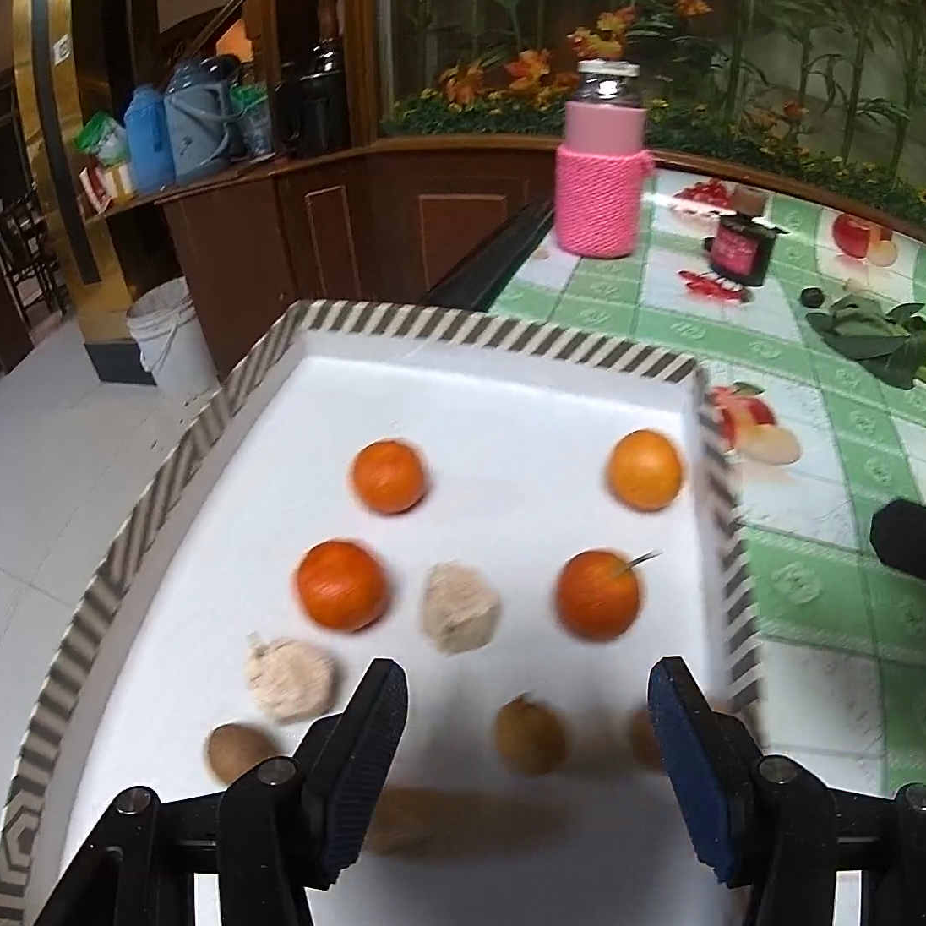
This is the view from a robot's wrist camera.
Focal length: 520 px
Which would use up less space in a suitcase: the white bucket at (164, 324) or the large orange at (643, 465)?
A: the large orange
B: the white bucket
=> A
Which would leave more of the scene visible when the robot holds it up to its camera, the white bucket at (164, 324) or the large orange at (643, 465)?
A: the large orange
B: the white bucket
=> A
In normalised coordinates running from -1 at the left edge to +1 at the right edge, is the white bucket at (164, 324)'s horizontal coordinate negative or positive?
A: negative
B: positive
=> A
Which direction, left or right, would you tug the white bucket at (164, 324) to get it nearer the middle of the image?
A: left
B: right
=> B
